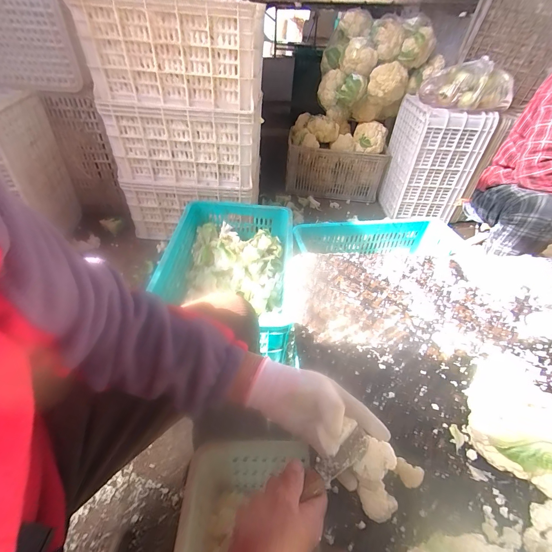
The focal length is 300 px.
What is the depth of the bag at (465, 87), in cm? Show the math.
Endpoints: (417, 92), (513, 92)
Real size ≈ 39.0 cm
Size in pixels = 513 - 417 = 96 px
Distance = focal length · real size / size in pixels = 300 · 39.0 / 96 = 121.9 cm
